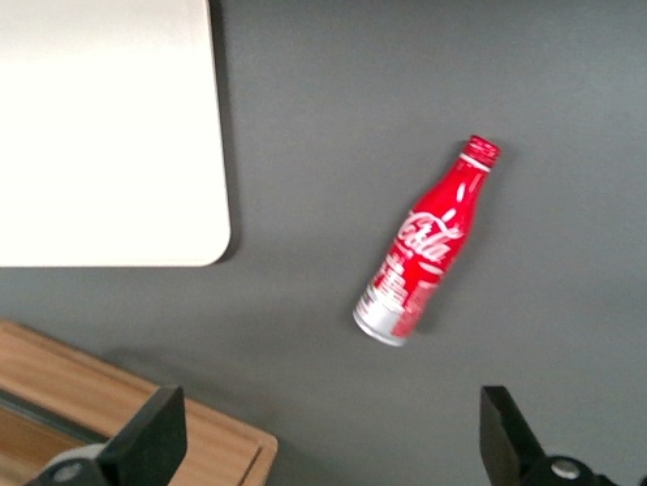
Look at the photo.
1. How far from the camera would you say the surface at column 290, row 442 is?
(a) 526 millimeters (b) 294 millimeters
a
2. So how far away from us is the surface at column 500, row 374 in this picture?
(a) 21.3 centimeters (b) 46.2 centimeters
b
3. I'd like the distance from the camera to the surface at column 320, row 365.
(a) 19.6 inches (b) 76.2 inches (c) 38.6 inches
a
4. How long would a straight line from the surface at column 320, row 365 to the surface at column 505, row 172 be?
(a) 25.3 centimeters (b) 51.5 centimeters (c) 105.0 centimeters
a
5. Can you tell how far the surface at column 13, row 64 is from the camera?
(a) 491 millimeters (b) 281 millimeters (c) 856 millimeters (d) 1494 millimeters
a
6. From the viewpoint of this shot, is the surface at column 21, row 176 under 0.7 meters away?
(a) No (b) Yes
b
